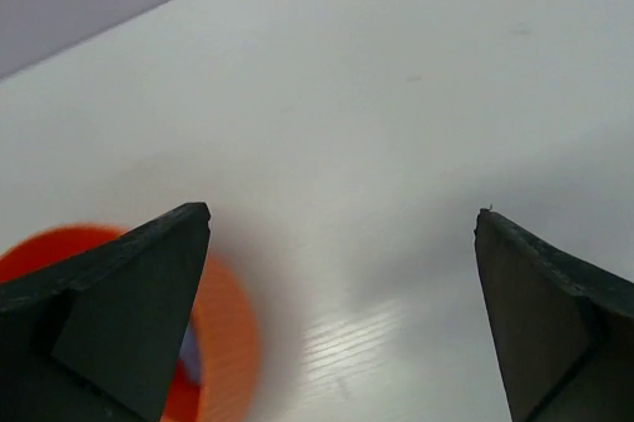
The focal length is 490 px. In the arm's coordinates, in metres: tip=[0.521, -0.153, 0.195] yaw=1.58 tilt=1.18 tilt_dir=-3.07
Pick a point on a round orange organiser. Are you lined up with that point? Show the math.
Round orange organiser: at (203, 413)
Spot straight below the gripper: (390, 267)
Offset right in the image ≈ -0.080 m
Offset up in the image ≈ -0.073 m
Image right, in the arm's axes = (cos(yaw), sin(yaw)) = (cos(1.58), sin(1.58)) = (-0.009, 1.000)
Image up, in the arm's axes = (-sin(yaw), cos(yaw)) = (-1.000, -0.009)
Move = offset right · image right + offset up · image up = -0.080 · (-0.009, 1.000) + (-0.073) · (-1.000, -0.009) = (0.074, -0.079) m
Target = tip + move = (0.521, -0.153) + (0.074, -0.079) = (0.595, -0.232) m
Length of the move = √(0.074² + (-0.079)²) = 0.108 m
Lined up (within 0.02 m)? 0.108 ≥ 0.02, so no
